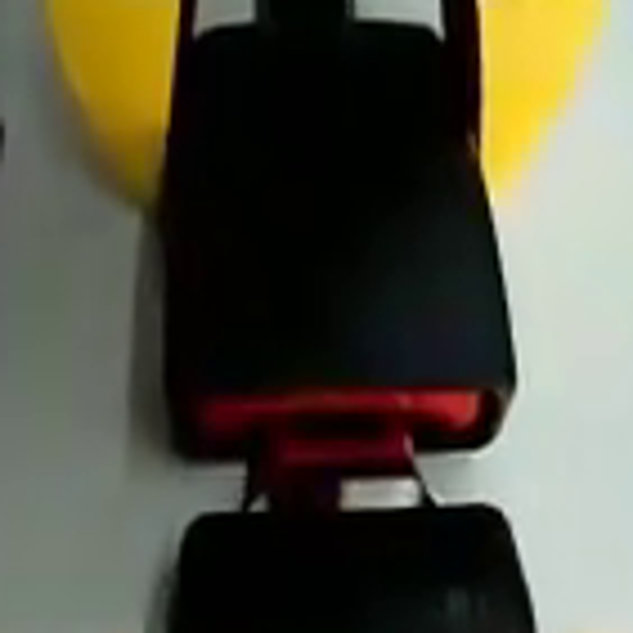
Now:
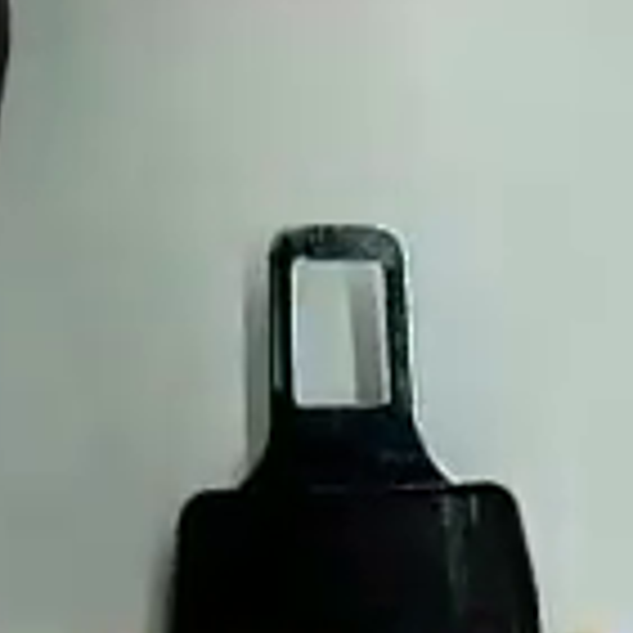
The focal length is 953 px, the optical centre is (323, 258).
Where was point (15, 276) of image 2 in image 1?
out of view
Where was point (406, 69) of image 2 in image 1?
out of view
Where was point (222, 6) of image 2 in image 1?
out of view
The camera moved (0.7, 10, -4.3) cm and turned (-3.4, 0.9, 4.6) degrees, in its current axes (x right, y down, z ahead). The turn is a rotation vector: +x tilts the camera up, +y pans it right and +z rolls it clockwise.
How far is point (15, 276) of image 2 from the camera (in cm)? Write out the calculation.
Match in image 1: out of view, so can't triangulate
Depth ~ 15.6 cm
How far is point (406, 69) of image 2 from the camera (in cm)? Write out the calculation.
Match in image 1: out of view, so can't triangulate
Depth ~ 17.7 cm
